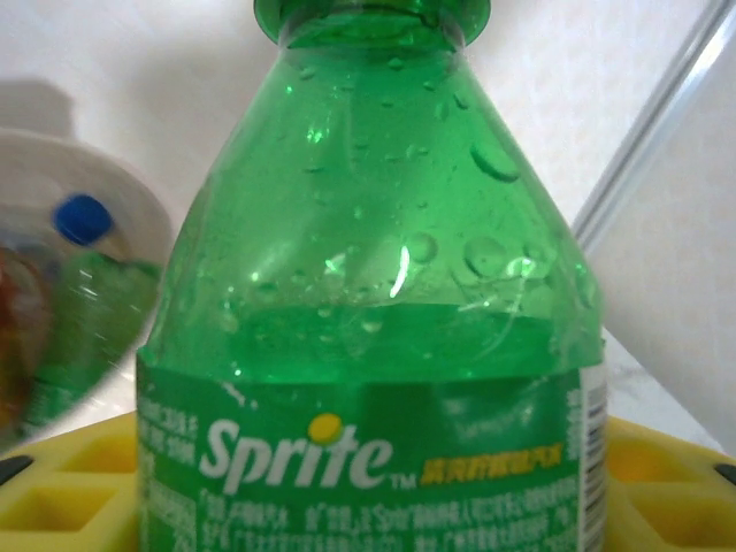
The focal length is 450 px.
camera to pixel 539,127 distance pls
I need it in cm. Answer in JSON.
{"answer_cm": 57.7}

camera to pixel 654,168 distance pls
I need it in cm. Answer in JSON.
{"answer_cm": 68.5}

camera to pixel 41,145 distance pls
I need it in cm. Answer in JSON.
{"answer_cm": 29.2}

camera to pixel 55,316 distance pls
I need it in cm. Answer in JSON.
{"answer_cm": 24.0}

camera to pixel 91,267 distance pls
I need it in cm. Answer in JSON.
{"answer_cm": 23.4}

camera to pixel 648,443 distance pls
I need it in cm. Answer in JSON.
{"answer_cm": 6.9}

